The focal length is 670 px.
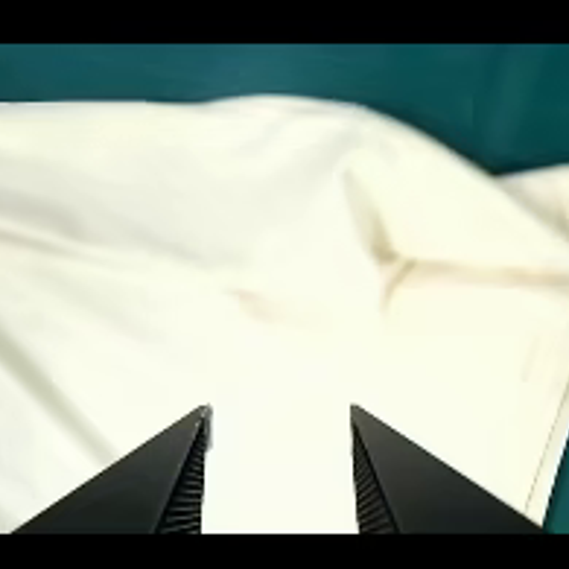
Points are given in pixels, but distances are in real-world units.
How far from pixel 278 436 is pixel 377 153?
161 mm

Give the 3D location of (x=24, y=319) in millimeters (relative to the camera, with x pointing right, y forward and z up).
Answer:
(-160, 403, -21)

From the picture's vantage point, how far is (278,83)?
0.35m

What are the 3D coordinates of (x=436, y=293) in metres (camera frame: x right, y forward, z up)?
(0.076, 0.342, -0.005)

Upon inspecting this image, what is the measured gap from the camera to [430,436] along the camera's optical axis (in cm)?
35.0

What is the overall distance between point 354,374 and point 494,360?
70mm

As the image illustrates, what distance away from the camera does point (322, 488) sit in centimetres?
36.7

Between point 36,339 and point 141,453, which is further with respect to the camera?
point 36,339

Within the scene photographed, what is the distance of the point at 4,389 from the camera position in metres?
0.41

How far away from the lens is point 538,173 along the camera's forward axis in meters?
0.33

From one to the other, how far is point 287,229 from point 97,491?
25.3 cm

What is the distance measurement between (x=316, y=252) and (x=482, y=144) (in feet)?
0.31

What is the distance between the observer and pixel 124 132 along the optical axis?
37.4 cm

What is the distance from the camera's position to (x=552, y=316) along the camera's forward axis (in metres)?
0.33

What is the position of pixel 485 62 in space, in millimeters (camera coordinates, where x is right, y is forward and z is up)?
(94, 327, 103)

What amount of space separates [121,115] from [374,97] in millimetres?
139

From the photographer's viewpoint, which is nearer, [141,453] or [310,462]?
[141,453]

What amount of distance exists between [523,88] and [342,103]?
0.08 metres

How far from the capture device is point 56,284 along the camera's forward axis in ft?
1.30

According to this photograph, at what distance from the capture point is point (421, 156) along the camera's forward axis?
1.089ft
